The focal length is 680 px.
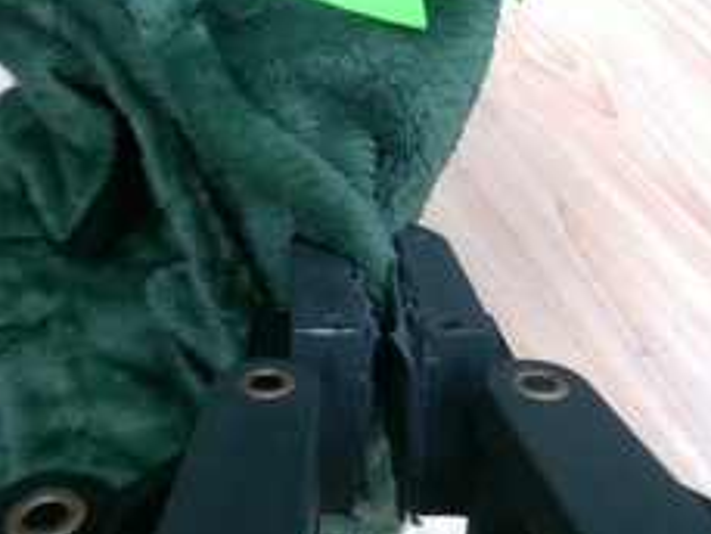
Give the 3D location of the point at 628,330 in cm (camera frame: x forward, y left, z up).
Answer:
(23.9, -9.3, -2.1)

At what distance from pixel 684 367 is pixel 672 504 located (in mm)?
203

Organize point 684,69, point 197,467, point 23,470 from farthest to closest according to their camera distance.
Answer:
point 684,69 > point 23,470 > point 197,467

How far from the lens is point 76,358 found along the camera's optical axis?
0.166 m

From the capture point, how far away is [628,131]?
0.272 m

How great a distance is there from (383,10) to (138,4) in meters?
0.033

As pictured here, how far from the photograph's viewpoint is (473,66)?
9.8 cm

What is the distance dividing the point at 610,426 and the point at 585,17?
266 mm

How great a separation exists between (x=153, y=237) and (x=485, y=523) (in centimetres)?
12.8

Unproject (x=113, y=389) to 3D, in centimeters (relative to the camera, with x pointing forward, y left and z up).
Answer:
(16.6, 6.1, -3.1)

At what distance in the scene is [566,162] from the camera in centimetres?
25.9

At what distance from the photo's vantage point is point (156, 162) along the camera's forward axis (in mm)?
112

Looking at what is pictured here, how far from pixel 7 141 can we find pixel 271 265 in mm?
100

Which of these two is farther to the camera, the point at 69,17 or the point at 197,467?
the point at 69,17

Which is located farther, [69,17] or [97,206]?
[97,206]

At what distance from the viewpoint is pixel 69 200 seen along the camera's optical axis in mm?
163

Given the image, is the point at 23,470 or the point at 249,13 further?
the point at 23,470

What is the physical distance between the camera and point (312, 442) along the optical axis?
6.2 centimetres

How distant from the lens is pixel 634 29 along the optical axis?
29.5 cm

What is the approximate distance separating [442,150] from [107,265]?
0.112 m

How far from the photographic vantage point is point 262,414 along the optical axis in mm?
65

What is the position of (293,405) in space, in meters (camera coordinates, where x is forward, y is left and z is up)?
(0.067, 0.006, -0.013)

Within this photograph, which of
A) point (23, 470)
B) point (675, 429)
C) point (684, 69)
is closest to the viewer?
point (23, 470)
